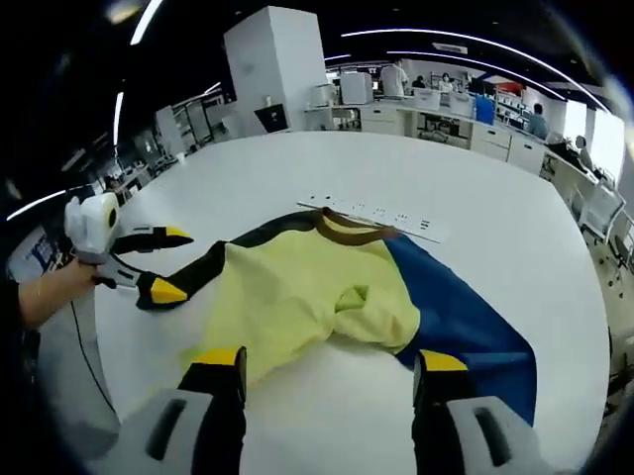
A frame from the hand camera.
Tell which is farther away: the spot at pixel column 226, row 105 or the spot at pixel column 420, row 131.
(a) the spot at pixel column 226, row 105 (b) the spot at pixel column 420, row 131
b
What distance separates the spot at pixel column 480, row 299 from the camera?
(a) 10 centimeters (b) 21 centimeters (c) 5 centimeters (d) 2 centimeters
b
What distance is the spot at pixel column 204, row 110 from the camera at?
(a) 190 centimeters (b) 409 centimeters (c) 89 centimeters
b
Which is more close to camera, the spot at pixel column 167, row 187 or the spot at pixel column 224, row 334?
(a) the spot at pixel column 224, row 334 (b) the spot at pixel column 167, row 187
a
